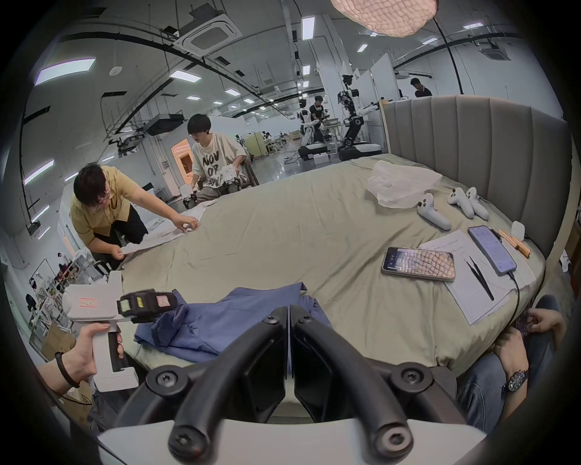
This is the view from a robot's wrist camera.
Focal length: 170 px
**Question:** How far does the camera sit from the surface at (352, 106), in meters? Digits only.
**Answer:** 2.004

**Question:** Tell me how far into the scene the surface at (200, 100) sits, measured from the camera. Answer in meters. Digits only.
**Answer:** 5.271

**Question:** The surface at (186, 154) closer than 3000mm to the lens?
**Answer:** no

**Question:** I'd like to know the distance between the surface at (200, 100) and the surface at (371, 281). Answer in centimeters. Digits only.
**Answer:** 862.7

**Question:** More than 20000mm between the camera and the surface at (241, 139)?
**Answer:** no

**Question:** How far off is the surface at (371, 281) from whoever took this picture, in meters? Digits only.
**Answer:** 0.294

